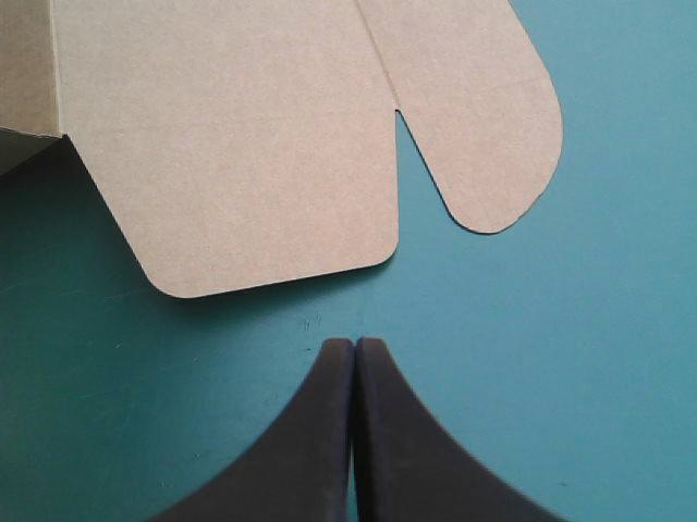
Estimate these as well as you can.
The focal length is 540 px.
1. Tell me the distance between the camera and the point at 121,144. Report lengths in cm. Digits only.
28.0
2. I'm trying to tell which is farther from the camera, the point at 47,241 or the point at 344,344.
point at 47,241
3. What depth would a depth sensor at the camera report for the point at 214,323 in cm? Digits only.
26.3
